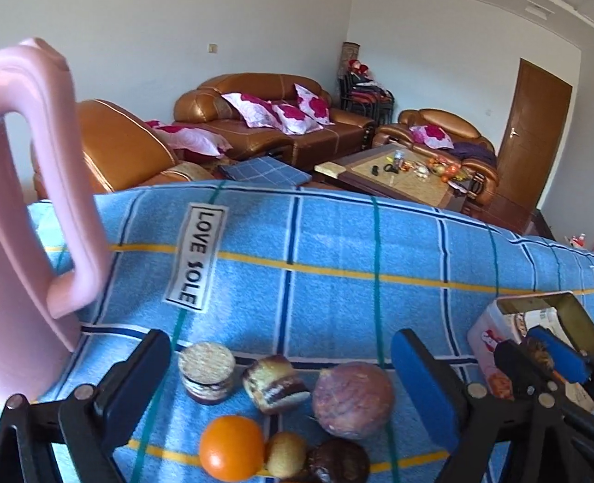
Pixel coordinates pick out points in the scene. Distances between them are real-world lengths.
A straight line from pixel 349,94 to pixel 361,470 would be 399.0 cm long.
A straight line from pixel 377,394 to pixel 331,27 would be 432.7 cm long.
A straight line from pixel 515,302 to pixel 64,232 would be 35.4 cm long.
